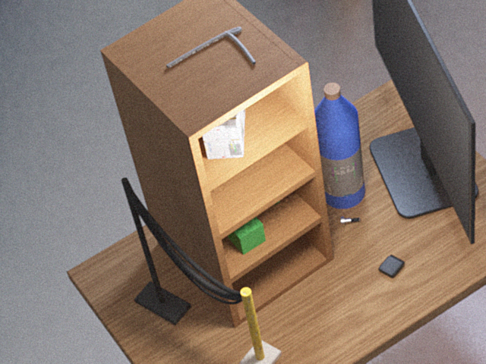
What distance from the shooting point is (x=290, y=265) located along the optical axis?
2.676 meters

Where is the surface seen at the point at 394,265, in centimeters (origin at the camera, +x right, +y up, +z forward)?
(29.2, -16.0, 264.8)

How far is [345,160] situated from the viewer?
264.7cm

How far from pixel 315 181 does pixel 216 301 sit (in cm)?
32.4

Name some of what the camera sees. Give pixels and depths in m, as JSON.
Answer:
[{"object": "bottle", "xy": [339, 149], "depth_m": 2.620}, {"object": "plug", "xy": [391, 266], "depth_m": 2.647}]

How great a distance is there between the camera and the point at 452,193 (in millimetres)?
2575

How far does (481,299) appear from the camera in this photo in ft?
11.143

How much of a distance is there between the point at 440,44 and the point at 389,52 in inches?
48.31

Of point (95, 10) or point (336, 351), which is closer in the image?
point (336, 351)

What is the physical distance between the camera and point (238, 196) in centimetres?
245.0

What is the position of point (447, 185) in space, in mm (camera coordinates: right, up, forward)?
(386, -6, 2593)

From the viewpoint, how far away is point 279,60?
2.267m

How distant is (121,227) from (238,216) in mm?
1301

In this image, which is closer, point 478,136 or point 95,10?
point 478,136

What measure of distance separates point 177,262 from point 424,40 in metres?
0.592

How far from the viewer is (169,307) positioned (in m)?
2.650

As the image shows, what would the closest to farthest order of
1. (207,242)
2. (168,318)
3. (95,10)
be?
(207,242), (168,318), (95,10)

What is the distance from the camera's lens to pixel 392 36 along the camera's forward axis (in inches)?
105.87
